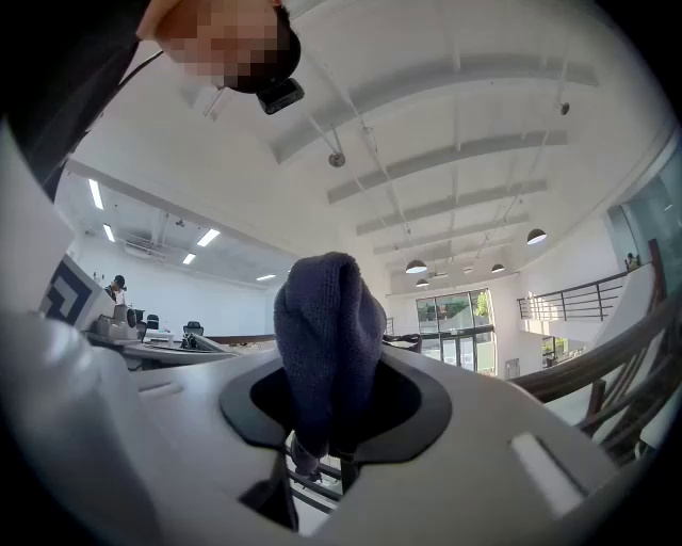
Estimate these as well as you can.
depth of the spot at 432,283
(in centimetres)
490.6 centimetres
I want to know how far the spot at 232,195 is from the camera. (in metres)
1.242 metres
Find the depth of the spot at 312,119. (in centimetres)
96.0 centimetres
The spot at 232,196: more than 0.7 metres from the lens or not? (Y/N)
Y
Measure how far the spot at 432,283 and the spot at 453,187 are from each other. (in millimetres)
3435 millimetres
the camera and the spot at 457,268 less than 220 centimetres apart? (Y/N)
N
